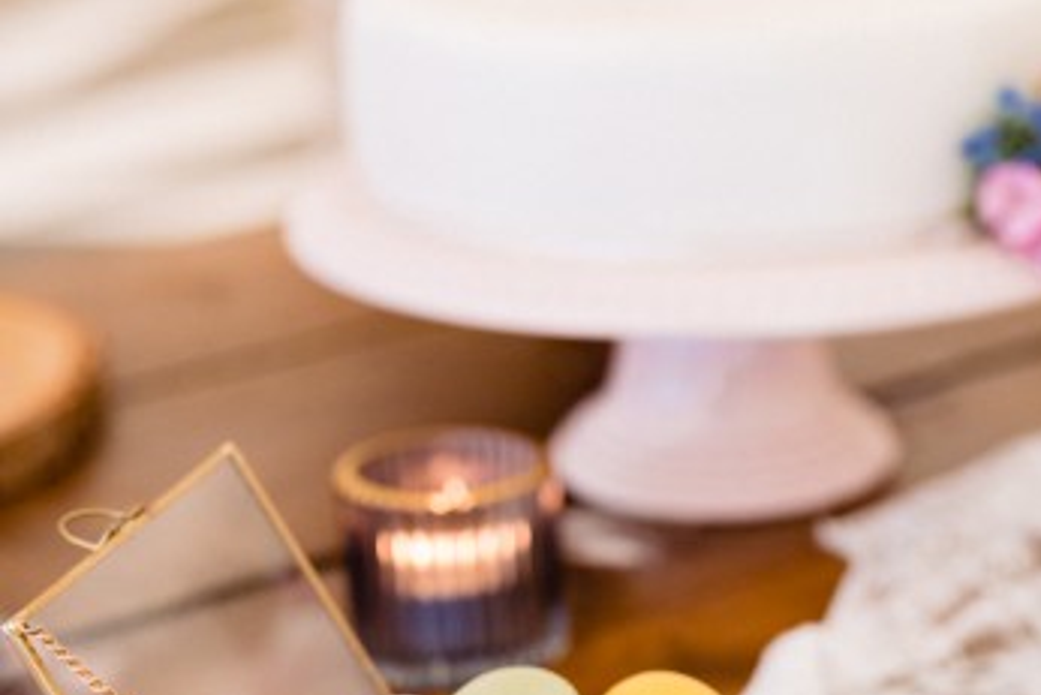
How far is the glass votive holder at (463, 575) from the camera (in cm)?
123.1
